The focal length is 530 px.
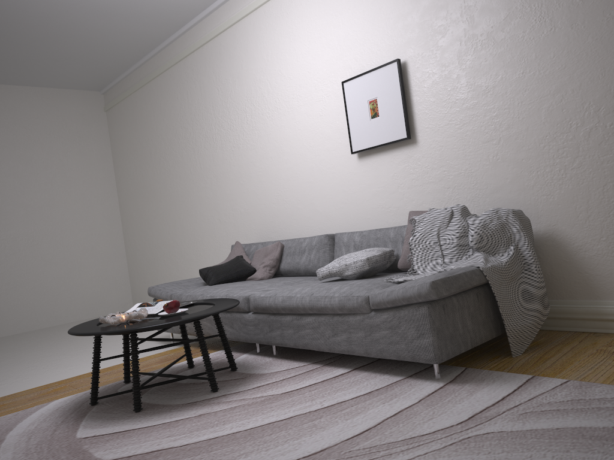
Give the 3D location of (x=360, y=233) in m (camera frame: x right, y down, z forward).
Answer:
(0.23, 0.02, 3.89)

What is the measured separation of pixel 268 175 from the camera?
16.7 feet

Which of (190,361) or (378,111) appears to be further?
(378,111)

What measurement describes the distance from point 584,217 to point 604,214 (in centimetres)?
11

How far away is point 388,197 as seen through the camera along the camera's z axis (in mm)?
4040

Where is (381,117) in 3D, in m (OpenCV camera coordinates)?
(0.39, -0.84, 3.93)

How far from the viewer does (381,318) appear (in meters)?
2.66

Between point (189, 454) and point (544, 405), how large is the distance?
138 centimetres

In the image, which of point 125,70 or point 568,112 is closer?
point 568,112

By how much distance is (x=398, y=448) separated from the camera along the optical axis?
1.84m

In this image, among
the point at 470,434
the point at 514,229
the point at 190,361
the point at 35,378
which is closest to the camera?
the point at 470,434

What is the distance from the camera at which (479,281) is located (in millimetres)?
2663

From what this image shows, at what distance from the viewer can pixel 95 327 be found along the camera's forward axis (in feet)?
9.23

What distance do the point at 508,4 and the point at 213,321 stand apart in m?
2.86

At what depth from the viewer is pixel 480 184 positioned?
346 cm

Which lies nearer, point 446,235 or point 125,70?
point 446,235

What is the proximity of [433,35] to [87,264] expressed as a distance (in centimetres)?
585

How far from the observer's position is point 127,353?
3268 millimetres

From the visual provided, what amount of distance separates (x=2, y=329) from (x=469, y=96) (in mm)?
6291

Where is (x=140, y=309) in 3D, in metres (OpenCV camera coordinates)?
(-1.07, 0.45, 3.04)

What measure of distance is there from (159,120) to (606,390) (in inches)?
230

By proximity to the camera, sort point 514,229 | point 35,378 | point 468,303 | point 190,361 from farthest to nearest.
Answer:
point 35,378 → point 190,361 → point 514,229 → point 468,303

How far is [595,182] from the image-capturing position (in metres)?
2.95
